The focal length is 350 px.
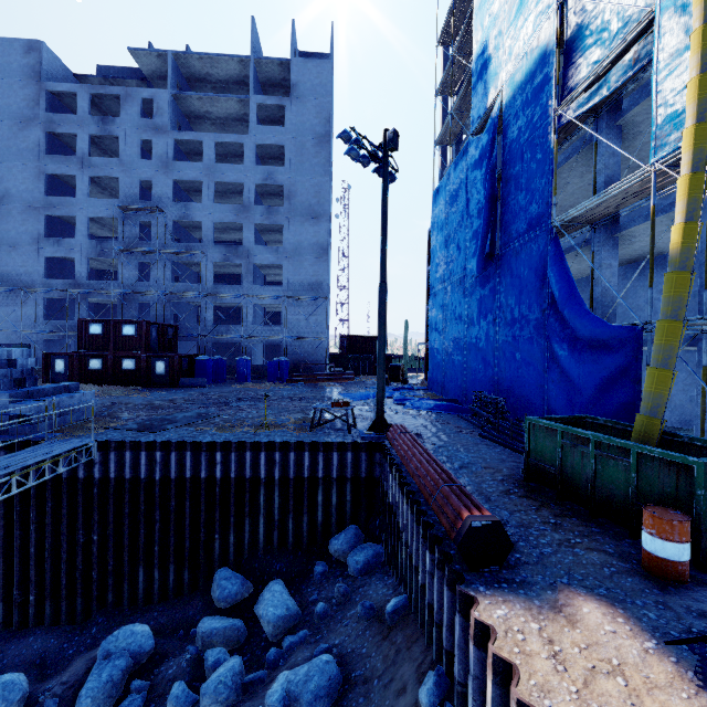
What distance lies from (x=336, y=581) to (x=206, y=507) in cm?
504

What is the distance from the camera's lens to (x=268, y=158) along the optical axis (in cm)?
3912

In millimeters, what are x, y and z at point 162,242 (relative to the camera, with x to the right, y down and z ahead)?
(-18850, -10982, 34969)

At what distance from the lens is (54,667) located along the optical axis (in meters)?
10.6

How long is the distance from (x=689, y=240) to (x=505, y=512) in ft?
21.6

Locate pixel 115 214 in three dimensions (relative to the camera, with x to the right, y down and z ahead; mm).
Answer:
(-23339, -13592, 34656)

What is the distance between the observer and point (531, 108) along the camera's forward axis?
1430cm

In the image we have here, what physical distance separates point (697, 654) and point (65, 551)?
15974 millimetres

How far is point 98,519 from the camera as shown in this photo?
11938 millimetres

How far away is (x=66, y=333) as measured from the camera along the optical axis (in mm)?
32844

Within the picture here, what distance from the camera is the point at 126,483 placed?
39.2ft

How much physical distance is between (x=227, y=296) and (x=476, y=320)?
2529 centimetres

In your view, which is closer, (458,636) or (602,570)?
(458,636)

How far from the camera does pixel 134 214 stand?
34.8 metres

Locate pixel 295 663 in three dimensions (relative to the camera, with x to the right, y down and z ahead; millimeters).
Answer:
(-1303, 6961, 7941)

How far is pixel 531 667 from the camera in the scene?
3725 millimetres

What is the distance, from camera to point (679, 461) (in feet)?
18.2

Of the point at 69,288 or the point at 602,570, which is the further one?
the point at 69,288

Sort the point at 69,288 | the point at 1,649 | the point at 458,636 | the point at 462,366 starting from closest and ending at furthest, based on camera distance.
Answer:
the point at 458,636
the point at 1,649
the point at 462,366
the point at 69,288

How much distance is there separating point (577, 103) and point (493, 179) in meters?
4.94

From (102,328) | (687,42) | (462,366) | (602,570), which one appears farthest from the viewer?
(102,328)

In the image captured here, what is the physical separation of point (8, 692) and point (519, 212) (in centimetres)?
2254
